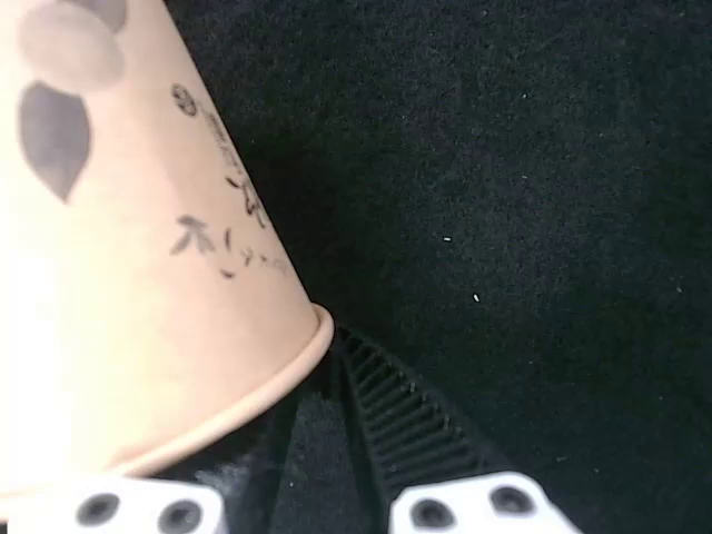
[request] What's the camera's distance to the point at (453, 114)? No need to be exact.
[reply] 14 centimeters
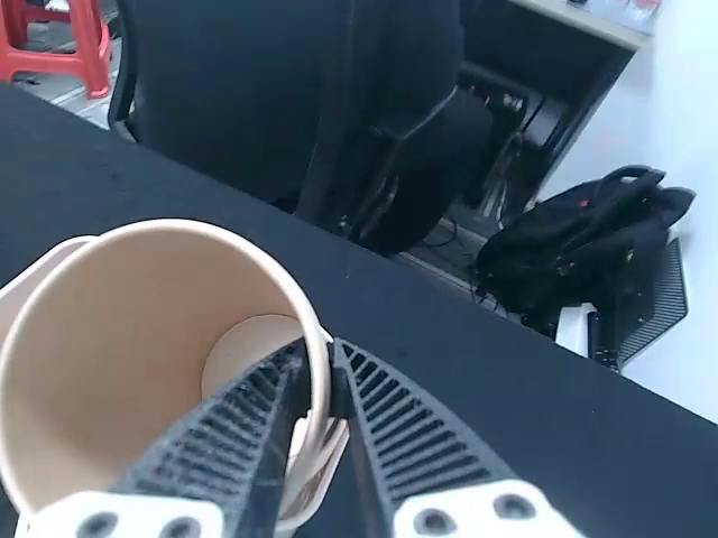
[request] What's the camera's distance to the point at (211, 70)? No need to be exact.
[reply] 62 centimeters
